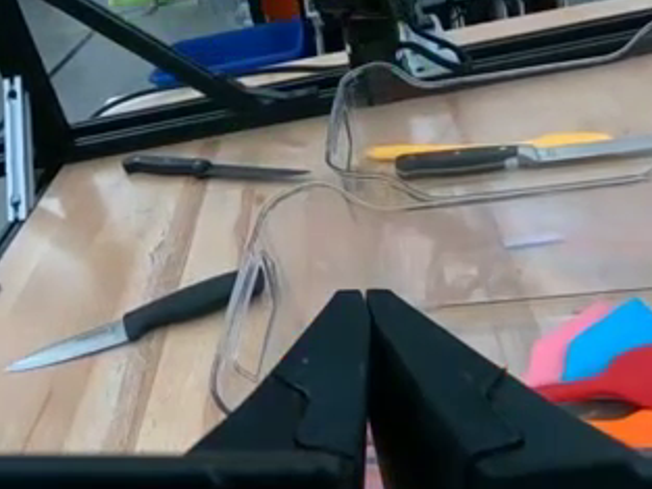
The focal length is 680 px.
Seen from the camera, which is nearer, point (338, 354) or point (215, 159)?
point (338, 354)

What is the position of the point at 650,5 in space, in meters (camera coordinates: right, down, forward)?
(0.374, -0.276, 0.759)

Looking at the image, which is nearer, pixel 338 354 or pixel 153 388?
pixel 338 354

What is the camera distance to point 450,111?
65.6cm

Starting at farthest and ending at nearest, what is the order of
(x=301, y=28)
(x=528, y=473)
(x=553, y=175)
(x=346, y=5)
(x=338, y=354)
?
(x=301, y=28) → (x=346, y=5) → (x=553, y=175) → (x=338, y=354) → (x=528, y=473)

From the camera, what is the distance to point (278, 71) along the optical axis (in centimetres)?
84.1

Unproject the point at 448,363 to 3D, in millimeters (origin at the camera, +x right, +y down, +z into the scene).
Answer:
(14, 13, 77)

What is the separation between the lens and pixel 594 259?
1.440 feet

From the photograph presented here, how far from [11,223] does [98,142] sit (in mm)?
140

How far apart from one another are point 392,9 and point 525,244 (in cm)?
29.3

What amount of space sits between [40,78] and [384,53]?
1.204 feet

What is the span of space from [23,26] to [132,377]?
16.79 inches

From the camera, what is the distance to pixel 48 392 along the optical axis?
1.433ft

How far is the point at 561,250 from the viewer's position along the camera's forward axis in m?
0.451

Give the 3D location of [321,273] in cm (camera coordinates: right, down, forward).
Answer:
(-0.4, 2.0, 48.4)

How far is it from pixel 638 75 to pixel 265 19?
92.54 inches

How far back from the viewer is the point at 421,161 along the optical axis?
560mm

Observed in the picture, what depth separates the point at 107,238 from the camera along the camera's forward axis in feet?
1.931

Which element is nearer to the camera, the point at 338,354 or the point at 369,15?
the point at 338,354

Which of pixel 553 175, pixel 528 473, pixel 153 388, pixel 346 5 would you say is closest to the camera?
pixel 528 473

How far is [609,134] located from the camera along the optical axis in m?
0.560

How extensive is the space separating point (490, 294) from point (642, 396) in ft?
0.388

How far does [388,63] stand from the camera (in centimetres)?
66.9
